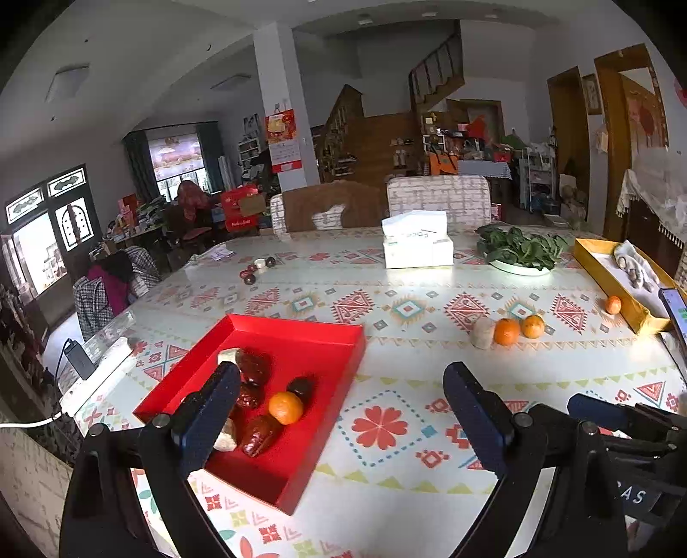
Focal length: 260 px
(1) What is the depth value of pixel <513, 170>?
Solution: About 310.8cm from the camera.
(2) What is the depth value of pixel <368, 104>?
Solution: About 410.3cm from the camera.
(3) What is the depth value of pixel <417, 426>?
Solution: About 22.5cm from the camera.
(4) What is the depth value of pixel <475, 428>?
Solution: About 7.5cm from the camera.
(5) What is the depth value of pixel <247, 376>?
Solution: About 29.2cm from the camera.
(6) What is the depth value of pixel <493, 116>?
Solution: About 331.4cm from the camera.
